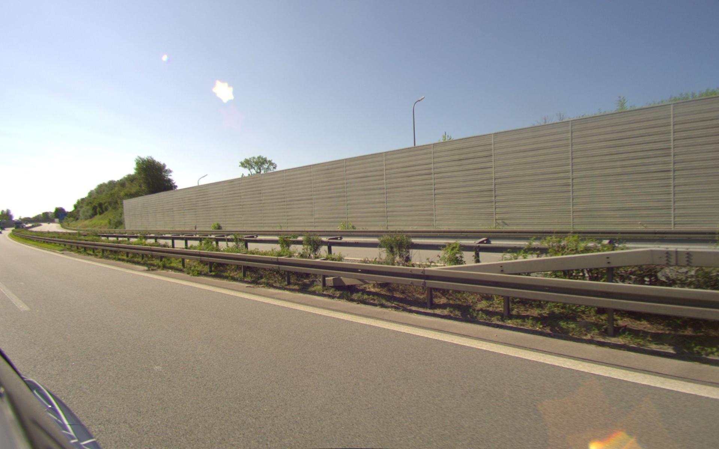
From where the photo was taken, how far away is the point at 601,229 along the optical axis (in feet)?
60.8

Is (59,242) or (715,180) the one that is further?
(59,242)

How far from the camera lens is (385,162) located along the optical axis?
89.2 feet

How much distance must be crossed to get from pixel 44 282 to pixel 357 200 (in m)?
20.9

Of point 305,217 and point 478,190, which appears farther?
point 305,217

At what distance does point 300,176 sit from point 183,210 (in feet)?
86.7

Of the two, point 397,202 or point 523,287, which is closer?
point 523,287

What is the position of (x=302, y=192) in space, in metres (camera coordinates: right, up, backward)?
(-4.65, 2.73, -33.68)

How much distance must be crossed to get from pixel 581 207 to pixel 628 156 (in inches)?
118

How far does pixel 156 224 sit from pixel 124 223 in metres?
20.3

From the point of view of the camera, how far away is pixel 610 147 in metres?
18.1

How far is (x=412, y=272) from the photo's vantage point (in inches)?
246

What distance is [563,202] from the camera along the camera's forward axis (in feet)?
64.3

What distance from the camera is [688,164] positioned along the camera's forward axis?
1630 cm

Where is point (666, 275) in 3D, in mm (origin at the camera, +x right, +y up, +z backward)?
(4019, -650, -4811)

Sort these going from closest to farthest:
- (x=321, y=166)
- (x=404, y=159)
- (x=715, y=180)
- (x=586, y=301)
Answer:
(x=586, y=301) → (x=715, y=180) → (x=404, y=159) → (x=321, y=166)

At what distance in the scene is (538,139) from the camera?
20.2 meters

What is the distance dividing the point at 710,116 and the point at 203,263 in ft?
69.6

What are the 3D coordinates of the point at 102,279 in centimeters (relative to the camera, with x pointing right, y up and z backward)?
(-758, -165, -1125)

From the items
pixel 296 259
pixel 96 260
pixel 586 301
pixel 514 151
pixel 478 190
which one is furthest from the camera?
pixel 478 190

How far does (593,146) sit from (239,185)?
33211 mm

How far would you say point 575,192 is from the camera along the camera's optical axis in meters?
19.2

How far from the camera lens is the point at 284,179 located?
1393 inches
